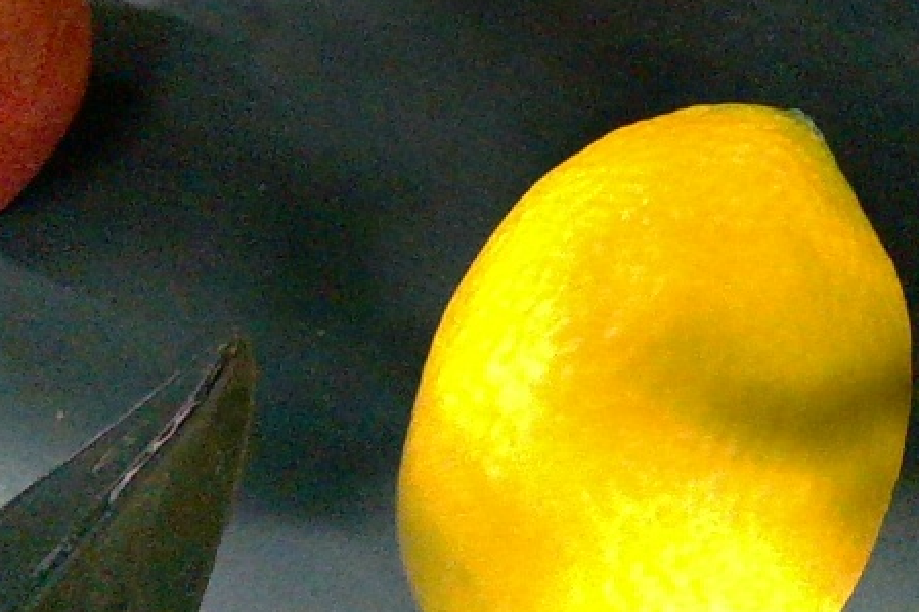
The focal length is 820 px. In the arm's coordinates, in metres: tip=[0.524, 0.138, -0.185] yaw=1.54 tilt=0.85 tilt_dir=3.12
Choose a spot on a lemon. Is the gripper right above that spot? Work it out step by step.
Lemon: pixel (653, 394)
Spot straight below the gripper: (575, 372)
Gap right in the image ≈ 0.006 m
Gap up in the image ≈ -0.005 m
Image right, in the arm's axes = (cos(yaw), sin(yaw)) = (cos(1.54), sin(1.54)) = (0.031, 1.000)
Image up, in the arm's axes = (-sin(yaw), cos(yaw)) = (-1.000, 0.031)
Move = gap right × image right + gap up × image up = 0.006 × (0.031, 1.000) + (-0.005) × (-1.000, 0.031) = (0.005, 0.006) m
Goal = tip + move = (0.524, 0.138) + (0.005, 0.006) = (0.529, 0.144) m
Length of the move = √(0.005² + 0.006²) = 0.008 m
Lined up (within 0.02 m)? 0.008 < 0.02, so yes
